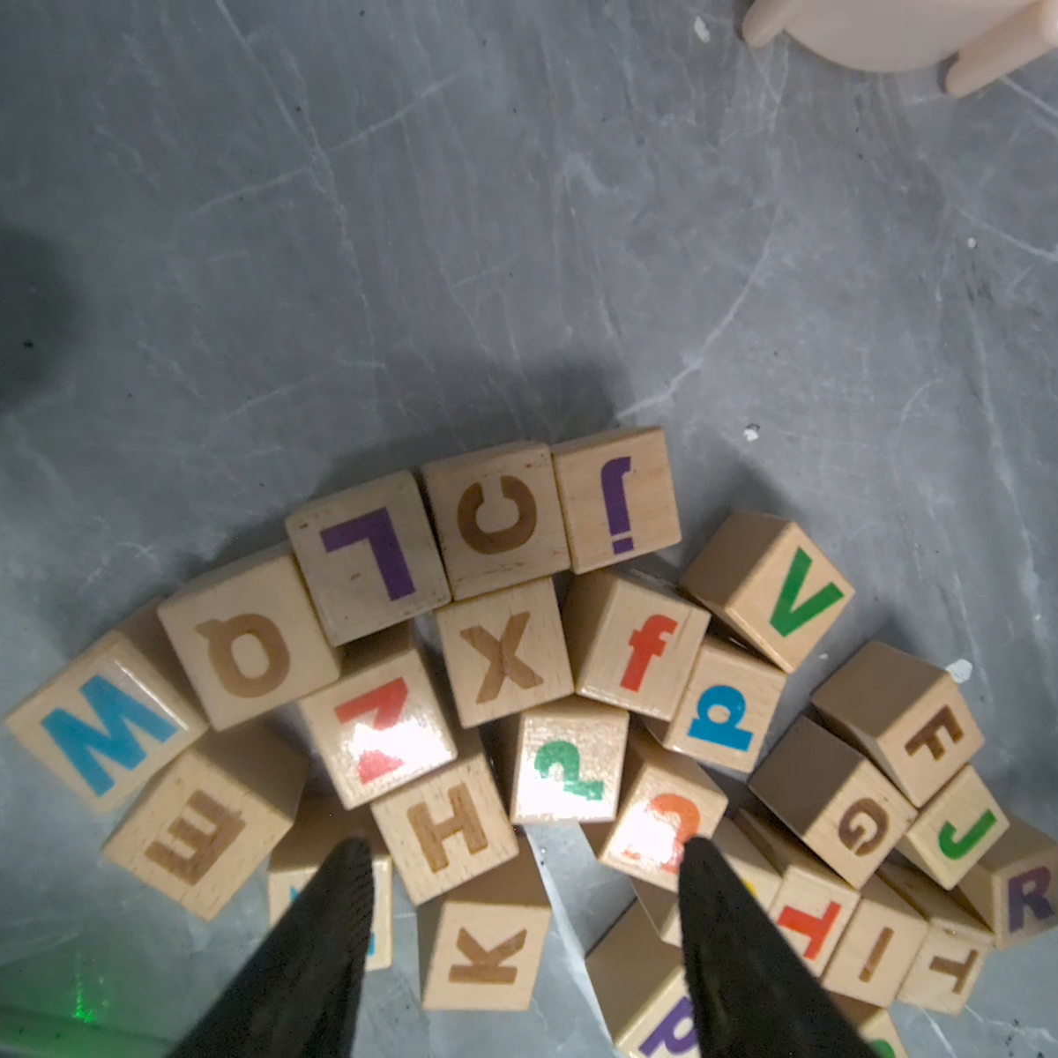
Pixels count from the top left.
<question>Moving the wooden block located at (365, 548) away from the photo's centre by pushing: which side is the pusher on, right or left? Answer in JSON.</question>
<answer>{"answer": "right"}</answer>
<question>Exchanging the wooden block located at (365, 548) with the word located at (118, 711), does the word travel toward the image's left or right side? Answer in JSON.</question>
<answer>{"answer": "right"}</answer>
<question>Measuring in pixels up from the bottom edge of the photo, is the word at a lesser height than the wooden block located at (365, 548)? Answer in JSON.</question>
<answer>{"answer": "yes"}</answer>
